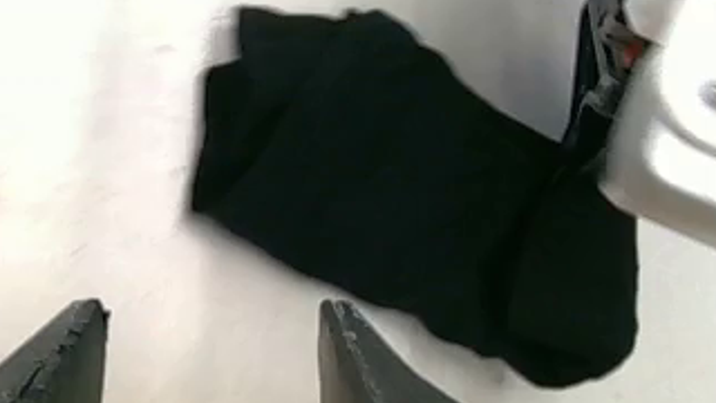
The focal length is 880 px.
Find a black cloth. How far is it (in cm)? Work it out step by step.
Location: (354, 164)
Opposite edges: (206, 74), (634, 288)
Span in pixels = √((634 - 206)² + (288 - 74)²) = 479 px
Real span ≈ 16.7 cm
Distance = focal length × real span / span in pixels = 880 × 16.7 / 479 = 30.7 cm
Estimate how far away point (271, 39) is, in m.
0.32
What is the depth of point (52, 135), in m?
0.29
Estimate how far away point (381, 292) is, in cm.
31.5
